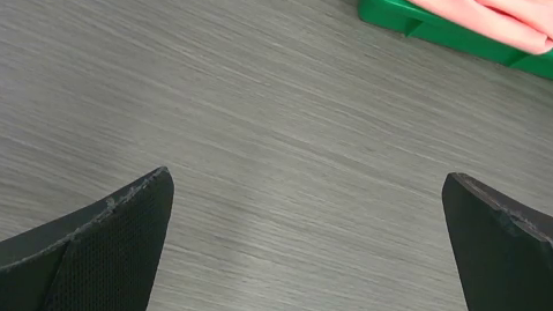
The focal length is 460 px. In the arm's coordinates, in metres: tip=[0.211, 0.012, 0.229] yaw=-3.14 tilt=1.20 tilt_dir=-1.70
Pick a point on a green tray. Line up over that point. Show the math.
Green tray: pixel (383, 8)
Spot straight below the gripper: (220, 229)
Error right in the image: about 0.121 m
Error up in the image: about 0.185 m
Image right, in the arm's axes = (cos(yaw), sin(yaw)) = (cos(-3.14), sin(-3.14)) = (-1.000, -0.002)
Image up, in the arm's axes = (-sin(yaw), cos(yaw)) = (0.002, -1.000)
Move = error right * image right + error up * image up = 0.121 * (-1.000, -0.002) + 0.185 * (0.002, -1.000) = (-0.121, -0.185) m
Goal = tip + move = (0.211, 0.012) + (-0.121, -0.185) = (0.090, -0.173) m
Distance to move = sqrt((-0.121)^2 + (-0.185)^2) = 0.221 m
Already lined up (within 0.02 m)? 0.221 >= 0.02, so no
